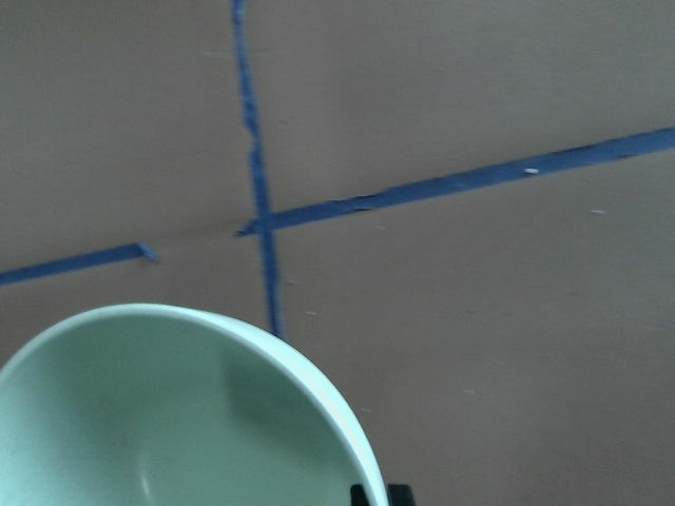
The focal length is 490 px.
Which has the larger distance to the camera, the spot at (x=396, y=86) or the spot at (x=547, y=348)?
=> spot at (x=396, y=86)
Please determine how far apart the spot at (x=396, y=86) and the spot at (x=379, y=104) are. Report lengths in millimeters. Number only.
=> 14
Estimate the distance between the camera and the spot at (x=353, y=352). Report lengths in millimeters. Number only.
=> 281
Relative to the camera, is the spot at (x=379, y=104) farther off than the spot at (x=643, y=333)? Answer yes or no.
=> Yes
Depth estimate for the spot at (x=282, y=113), please. Report lengths in millimeters. Number only.
=> 311
Check whether the distance from the camera to the spot at (x=359, y=263) is below 600 mm. Answer yes or no.
=> Yes
The spot at (x=547, y=348) is how far from the spot at (x=643, y=333) (millimeters)? Number only.
=> 43
how far away is the spot at (x=282, y=113) from the spot at (x=359, y=263)
Report lengths in millimeters. Number only.
=> 109
